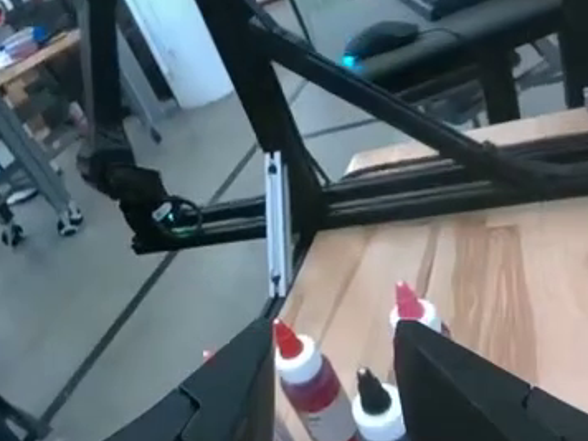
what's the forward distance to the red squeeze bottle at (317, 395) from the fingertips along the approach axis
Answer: approximately 0.179 meters
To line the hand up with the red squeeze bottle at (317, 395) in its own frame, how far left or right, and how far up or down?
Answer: right 0.010 meters / down 0.144 meters
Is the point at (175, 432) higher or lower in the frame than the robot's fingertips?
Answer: lower
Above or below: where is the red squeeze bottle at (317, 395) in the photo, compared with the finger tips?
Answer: below
